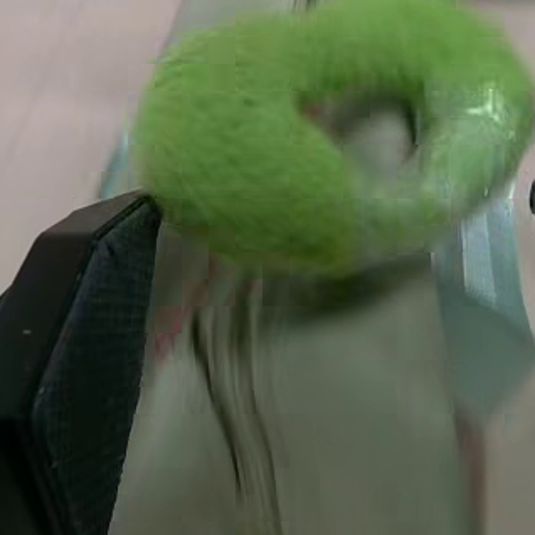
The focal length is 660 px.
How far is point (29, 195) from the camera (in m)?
0.360
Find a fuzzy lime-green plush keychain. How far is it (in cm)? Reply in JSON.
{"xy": [239, 167], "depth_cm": 9.6}
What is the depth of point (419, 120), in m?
0.106
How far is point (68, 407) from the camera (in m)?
0.063
